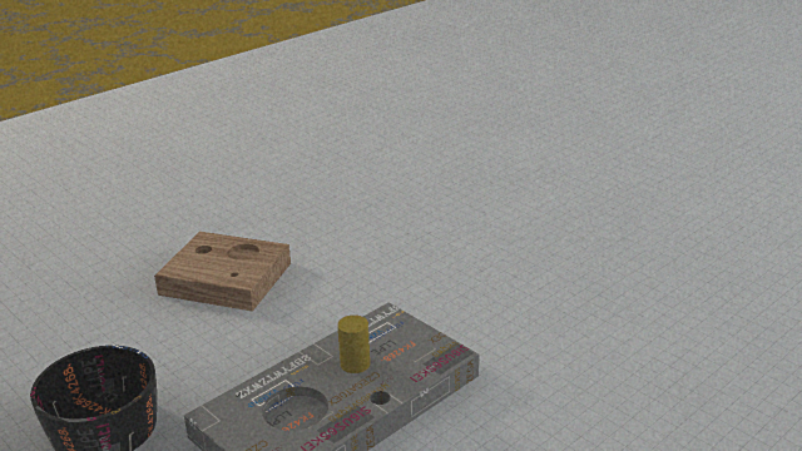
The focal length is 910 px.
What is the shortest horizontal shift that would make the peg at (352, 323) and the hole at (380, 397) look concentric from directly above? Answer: ~0.031 m
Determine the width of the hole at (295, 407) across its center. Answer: ~0.033 m
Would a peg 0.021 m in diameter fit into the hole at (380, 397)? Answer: No
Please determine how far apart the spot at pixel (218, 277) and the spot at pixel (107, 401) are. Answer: ~0.111 m
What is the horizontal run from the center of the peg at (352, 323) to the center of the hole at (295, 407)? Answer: ~0.045 m
